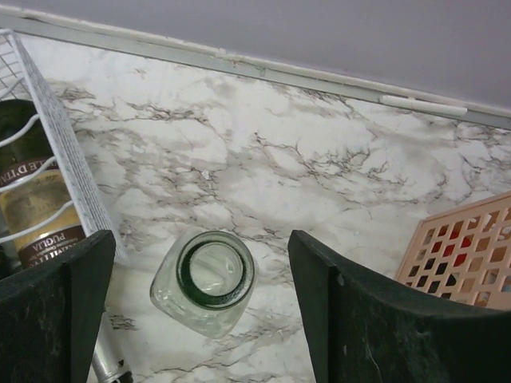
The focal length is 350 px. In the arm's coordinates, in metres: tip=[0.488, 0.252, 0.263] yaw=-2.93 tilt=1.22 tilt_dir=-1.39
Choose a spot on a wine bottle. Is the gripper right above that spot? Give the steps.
Wine bottle: pixel (30, 203)
Going straight down, the gripper lands at: (193, 285)
Gap right in the picture ~ -0.146 m
Gap up in the picture ~ 0.063 m
Picture right, in the arm's axes = (cos(yaw), sin(yaw)) = (cos(-2.93), sin(-2.93)) = (-0.978, -0.210)
Picture up, in the arm's axes = (-sin(yaw), cos(yaw)) = (0.210, -0.978)
Move = gap right * picture right + gap up * picture up = -0.146 * (-0.978, -0.210) + 0.063 * (0.210, -0.978) = (0.156, -0.031) m
Target = tip + move = (0.488, 0.252) + (0.156, -0.031) = (0.644, 0.221) m
Distance to move = sqrt(0.156**2 + (-0.031)**2) = 0.159 m
Lined up (within 0.02 m)? 0.159 >= 0.02, so no
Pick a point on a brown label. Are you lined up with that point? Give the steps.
Brown label: pixel (49, 245)
Going straight down, the gripper lands at: (193, 285)
Gap right in the picture ~ -0.125 m
Gap up in the picture ~ 0.026 m
Picture right, in the arm's axes = (cos(yaw), sin(yaw)) = (cos(-2.93), sin(-2.93)) = (-0.978, -0.210)
Picture up, in the arm's axes = (-sin(yaw), cos(yaw)) = (0.210, -0.978)
Move = gap right * picture right + gap up * picture up = -0.125 * (-0.978, -0.210) + 0.026 * (0.210, -0.978) = (0.128, 0.001) m
Target = tip + move = (0.488, 0.252) + (0.128, 0.001) = (0.616, 0.253) m
Distance to move = sqrt(0.128**2 + 0.001**2) = 0.128 m
Lined up (within 0.02 m)? 0.128 >= 0.02, so no
